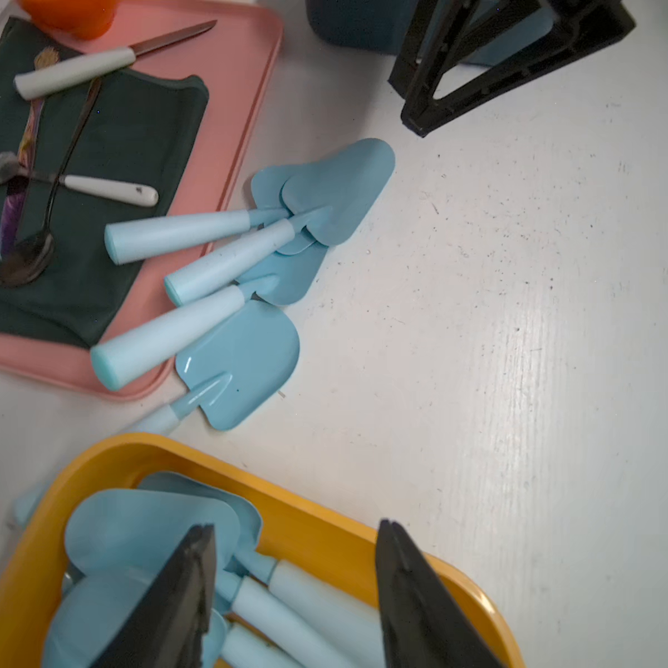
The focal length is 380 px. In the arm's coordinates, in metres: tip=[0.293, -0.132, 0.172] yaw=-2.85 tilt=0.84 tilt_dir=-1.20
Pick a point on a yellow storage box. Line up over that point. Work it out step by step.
Yellow storage box: at (317, 520)
Where the gripper would land: (314, 509)
Gap right in the image ≈ 0.001 m
Gap up in the image ≈ -0.006 m
Image right, in the arm's axes = (cos(yaw), sin(yaw)) = (cos(-2.85), sin(-2.85)) = (-0.958, -0.287)
Image up, in the arm's axes = (-sin(yaw), cos(yaw)) = (0.287, -0.958)
Move = gap right * image right + gap up * image up = 0.001 * (-0.958, -0.287) + (-0.006) * (0.287, -0.958) = (-0.003, 0.005) m
Goal = tip + move = (0.293, -0.132) + (-0.003, 0.005) = (0.290, -0.127) m
Distance to move = sqrt((-0.003)^2 + 0.005^2) = 0.006 m
Lined up before the move (within 0.02 m)? 0.006 < 0.02, so yes
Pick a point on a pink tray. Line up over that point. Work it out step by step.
Pink tray: at (241, 115)
Where the gripper would land: (314, 509)
Gap right in the image ≈ -0.063 m
Gap up in the image ≈ 0.309 m
Image right, in the arm's axes = (cos(yaw), sin(yaw)) = (cos(-2.85), sin(-2.85)) = (-0.958, -0.287)
Image up, in the arm's axes = (-sin(yaw), cos(yaw)) = (0.287, -0.958)
Move = gap right * image right + gap up * image up = -0.063 * (-0.958, -0.287) + 0.309 * (0.287, -0.958) = (0.149, -0.278) m
Goal = tip + move = (0.293, -0.132) + (0.149, -0.278) = (0.442, -0.410) m
Distance to move = sqrt(0.149^2 + (-0.278)^2) = 0.315 m
Lined up before the move (within 0.02 m)? 0.315 >= 0.02, so no
